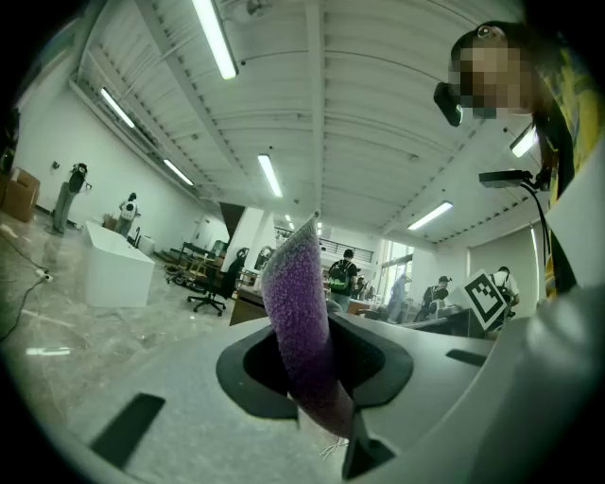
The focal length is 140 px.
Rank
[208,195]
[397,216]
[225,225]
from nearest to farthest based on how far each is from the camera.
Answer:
[397,216] → [208,195] → [225,225]

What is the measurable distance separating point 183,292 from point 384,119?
166.43 inches

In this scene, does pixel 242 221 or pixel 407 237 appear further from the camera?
pixel 242 221

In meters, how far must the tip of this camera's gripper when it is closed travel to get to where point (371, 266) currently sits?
4.994

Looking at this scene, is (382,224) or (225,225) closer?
(382,224)

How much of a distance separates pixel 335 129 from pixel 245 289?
87.89 inches

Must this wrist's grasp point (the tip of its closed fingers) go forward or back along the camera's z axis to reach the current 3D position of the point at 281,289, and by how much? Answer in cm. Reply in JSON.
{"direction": "back", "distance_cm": 3.4}

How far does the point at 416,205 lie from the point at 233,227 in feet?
19.112

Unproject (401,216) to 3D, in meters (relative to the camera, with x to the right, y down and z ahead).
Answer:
(2.176, -0.589, 3.014)

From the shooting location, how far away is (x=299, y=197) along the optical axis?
12.262ft

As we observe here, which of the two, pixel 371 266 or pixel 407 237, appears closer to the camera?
pixel 407 237

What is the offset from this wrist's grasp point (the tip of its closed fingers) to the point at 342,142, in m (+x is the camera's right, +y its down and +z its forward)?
(0.492, -1.537, 1.736)

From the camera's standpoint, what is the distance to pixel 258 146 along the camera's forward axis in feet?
7.495

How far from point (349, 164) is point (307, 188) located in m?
1.250

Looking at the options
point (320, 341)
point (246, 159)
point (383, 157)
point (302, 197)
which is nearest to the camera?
point (320, 341)

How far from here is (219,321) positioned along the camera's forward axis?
1768 mm

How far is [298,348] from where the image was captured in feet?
0.232

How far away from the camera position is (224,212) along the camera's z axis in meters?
5.101

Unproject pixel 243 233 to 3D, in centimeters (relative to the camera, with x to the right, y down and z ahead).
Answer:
(-213.6, -25.8, 441.3)

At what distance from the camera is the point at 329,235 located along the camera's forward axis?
15.752 feet

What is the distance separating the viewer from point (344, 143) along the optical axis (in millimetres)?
1852

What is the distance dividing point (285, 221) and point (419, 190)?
12.930 ft

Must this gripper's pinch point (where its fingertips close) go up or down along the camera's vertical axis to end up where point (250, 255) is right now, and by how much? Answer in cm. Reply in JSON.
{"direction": "down", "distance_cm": 34.7}

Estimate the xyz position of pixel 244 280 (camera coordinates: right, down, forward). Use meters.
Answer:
(-1.745, 1.042, 3.601)

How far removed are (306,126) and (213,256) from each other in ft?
13.533

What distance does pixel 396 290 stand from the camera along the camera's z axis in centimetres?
418.9

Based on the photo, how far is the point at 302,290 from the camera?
2.96 inches
